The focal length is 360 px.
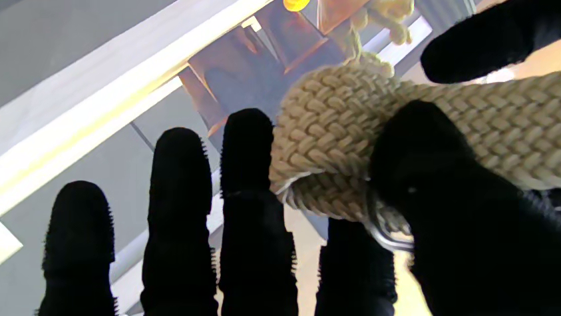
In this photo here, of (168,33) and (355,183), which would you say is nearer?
(355,183)

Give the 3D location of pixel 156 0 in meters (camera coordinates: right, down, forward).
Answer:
(-0.123, -0.154, 0.357)

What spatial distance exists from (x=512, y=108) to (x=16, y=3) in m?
0.372

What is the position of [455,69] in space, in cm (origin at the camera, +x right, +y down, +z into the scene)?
(5.9, -2.9, 13.2)

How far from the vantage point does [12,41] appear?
0.295 metres

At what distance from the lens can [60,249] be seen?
3.86 inches

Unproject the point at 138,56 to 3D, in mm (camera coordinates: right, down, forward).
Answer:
(-136, -96, 341)

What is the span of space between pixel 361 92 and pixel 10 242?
0.312m

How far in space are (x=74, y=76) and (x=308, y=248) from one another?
287 mm

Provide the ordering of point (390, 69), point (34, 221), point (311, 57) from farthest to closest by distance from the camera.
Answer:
point (390, 69)
point (311, 57)
point (34, 221)

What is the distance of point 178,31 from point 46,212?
0.690 ft

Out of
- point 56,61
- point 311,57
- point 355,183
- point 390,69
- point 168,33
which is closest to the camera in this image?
point 355,183

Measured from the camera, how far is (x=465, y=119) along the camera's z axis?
9.8 centimetres

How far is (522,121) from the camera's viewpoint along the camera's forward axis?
3.76 inches

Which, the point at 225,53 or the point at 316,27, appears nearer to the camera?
the point at 225,53

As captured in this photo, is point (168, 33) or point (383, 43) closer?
point (168, 33)

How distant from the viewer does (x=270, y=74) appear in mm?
401

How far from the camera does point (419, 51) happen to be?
1.659ft

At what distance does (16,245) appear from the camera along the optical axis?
274mm

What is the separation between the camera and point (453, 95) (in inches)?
4.06

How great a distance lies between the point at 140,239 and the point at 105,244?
0.235 meters

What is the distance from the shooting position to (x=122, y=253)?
0.311 metres

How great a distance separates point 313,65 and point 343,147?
34.8cm
